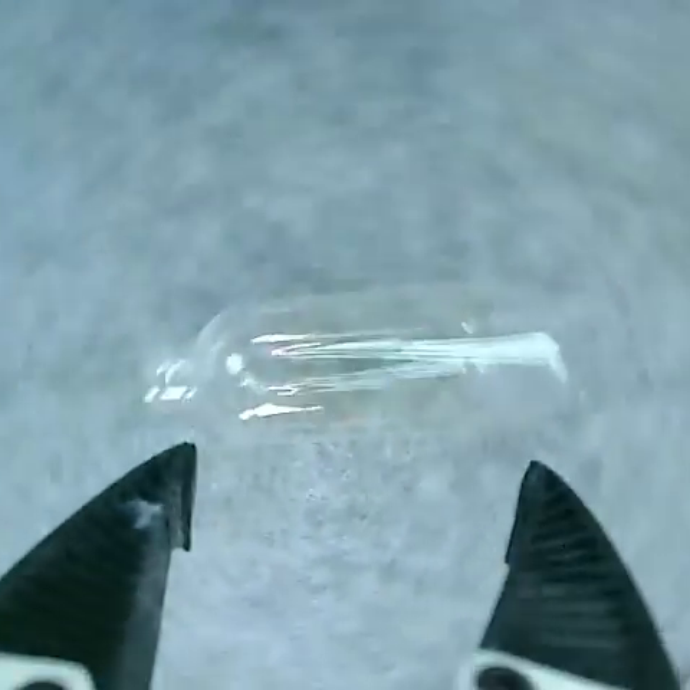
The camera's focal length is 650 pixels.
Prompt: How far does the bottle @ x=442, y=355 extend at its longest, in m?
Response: 0.133

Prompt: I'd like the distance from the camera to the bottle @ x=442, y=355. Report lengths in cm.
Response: 21.2

